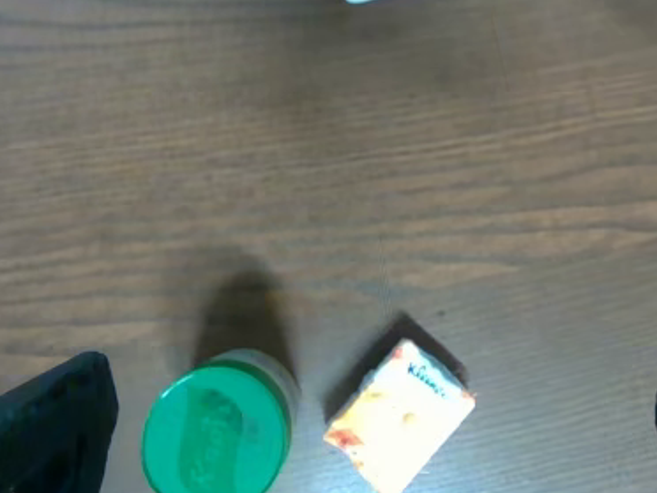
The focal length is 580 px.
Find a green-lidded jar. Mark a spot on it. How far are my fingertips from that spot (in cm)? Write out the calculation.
Where the fingertips would meet: at (377, 387), depth ≈ 9.5 cm
Green-lidded jar: at (223, 414), depth ≈ 25.8 cm
Forward = object depth − fingertip depth = 25.8 − 9.5 = 16.3 cm
Right of the fingertips ≈ -7.1 cm
Down from the fingertips ≈ 7.0 cm
Distance = √(forward² + right² + down²) = √(16.3² + (-7.1)² + 7.0²) = 19.1 cm
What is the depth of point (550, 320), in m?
0.361
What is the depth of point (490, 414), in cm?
34.8
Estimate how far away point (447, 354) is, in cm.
35.3
